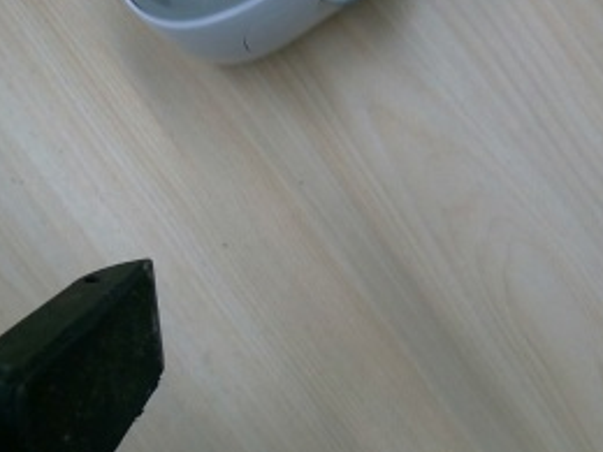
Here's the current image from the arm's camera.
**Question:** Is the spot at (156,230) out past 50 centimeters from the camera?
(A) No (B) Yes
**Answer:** A

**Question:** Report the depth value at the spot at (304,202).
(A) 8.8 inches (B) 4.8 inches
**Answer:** A

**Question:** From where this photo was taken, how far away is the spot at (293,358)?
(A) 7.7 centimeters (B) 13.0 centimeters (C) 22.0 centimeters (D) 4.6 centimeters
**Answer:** C

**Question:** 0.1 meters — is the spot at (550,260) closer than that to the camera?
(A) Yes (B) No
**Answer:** B

